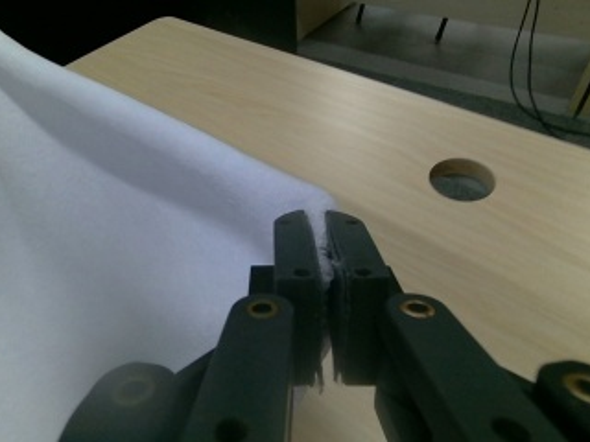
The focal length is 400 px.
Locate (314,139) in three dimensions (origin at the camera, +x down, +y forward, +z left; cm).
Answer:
(-7.7, 37.9, -1.8)

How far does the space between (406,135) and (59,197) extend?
11.10 inches

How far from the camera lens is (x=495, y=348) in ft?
0.772

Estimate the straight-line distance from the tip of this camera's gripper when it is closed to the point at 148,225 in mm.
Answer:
116

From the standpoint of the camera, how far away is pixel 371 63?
1713 mm

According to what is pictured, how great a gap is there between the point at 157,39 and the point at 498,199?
0.505 m

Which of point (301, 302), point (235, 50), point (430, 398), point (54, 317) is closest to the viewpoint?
point (430, 398)

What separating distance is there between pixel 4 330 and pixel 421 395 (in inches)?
11.54

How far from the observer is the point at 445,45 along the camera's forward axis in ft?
5.651

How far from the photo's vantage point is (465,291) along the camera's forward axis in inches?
10.26

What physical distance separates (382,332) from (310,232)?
32 millimetres

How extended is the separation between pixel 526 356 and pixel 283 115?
0.296 metres

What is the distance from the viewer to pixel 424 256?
281mm

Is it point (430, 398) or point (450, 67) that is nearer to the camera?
point (430, 398)

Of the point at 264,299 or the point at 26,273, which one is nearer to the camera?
the point at 264,299

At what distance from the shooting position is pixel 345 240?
94 millimetres

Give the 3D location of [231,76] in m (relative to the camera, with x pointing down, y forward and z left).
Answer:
(-0.172, 0.474, 0.076)

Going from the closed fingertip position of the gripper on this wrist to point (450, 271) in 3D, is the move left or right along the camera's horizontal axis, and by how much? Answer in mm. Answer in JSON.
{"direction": "right", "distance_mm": 99}

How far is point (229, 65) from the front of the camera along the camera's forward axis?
492 mm

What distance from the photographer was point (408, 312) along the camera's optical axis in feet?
0.232

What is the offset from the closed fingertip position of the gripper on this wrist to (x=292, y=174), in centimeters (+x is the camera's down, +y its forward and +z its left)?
(-5.0, 24.0, 0.7)

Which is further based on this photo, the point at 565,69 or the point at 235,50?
the point at 565,69

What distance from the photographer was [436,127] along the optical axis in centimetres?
36.7

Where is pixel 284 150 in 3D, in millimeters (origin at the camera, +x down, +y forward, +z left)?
(-66, 374, 10)

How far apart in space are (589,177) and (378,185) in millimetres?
154

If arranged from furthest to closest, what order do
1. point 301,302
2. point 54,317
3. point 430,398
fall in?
point 54,317 → point 301,302 → point 430,398

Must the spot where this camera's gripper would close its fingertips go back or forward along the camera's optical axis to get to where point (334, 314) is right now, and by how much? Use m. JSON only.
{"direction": "back", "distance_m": 0.027}
